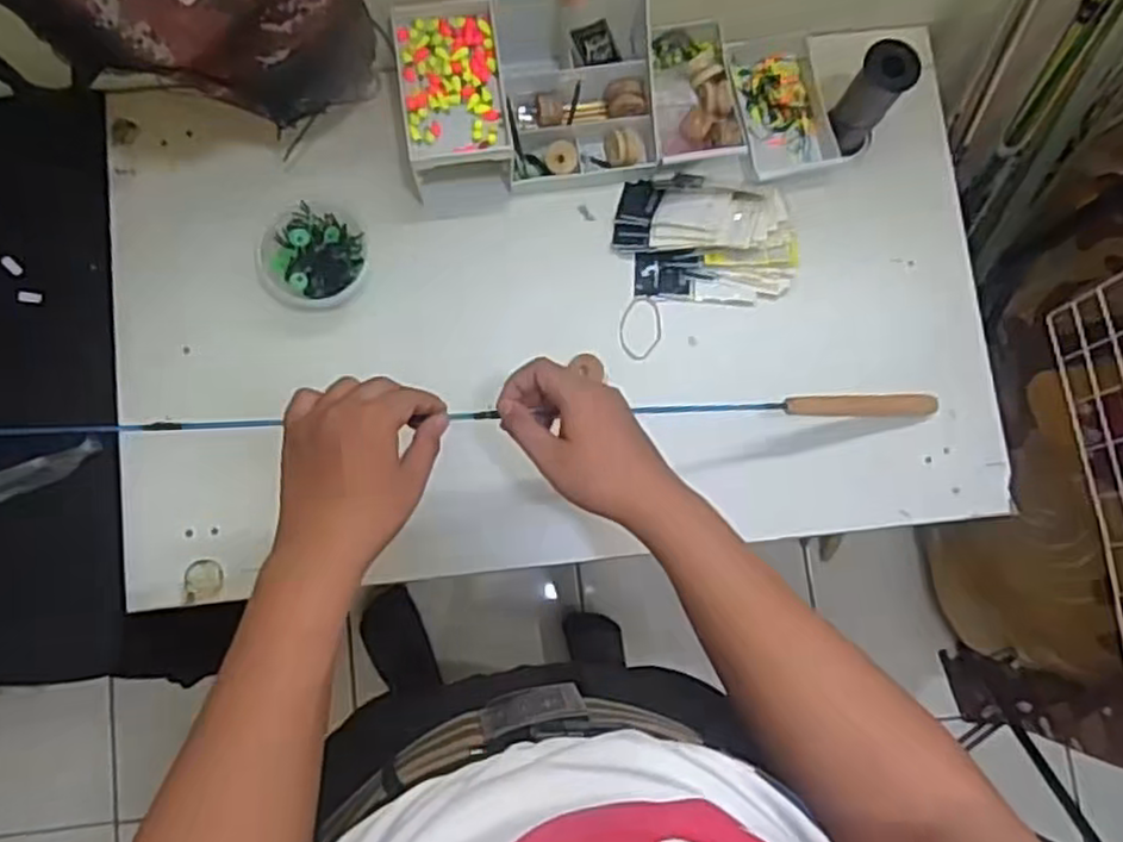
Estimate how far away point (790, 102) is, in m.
0.810
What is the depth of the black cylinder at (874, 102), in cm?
77.5
